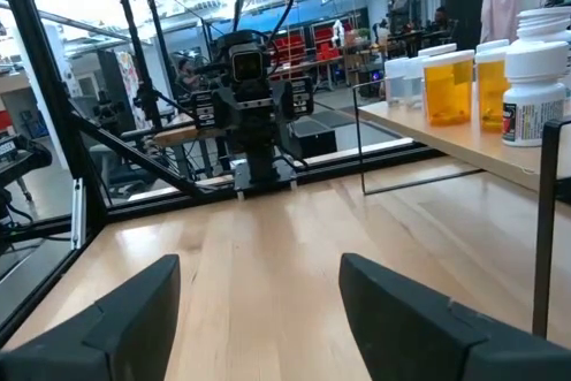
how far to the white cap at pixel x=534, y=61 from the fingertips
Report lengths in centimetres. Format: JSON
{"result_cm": 26.0}
